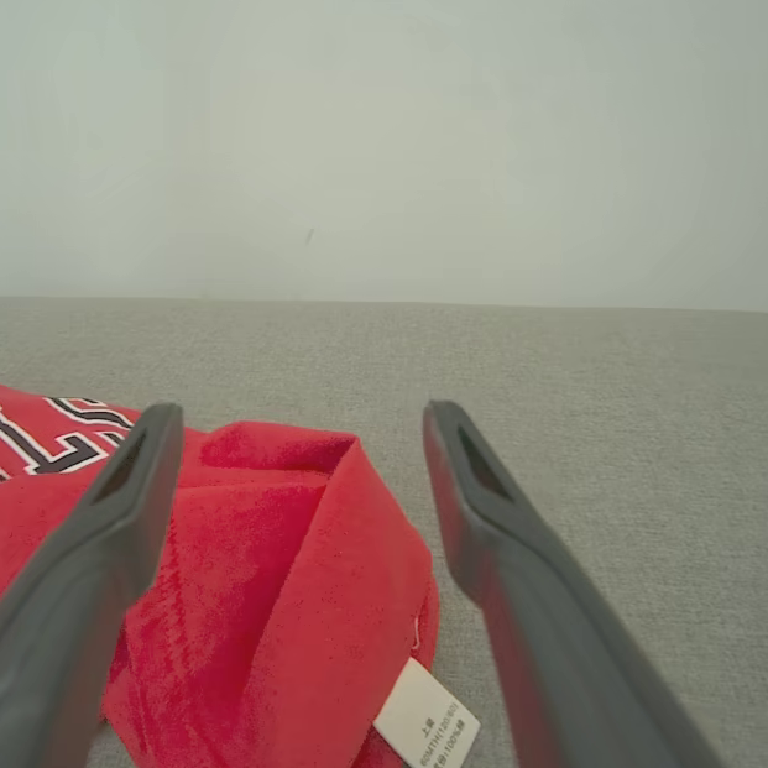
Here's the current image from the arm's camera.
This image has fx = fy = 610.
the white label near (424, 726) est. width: 3 centimeters
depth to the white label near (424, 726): 19 centimeters
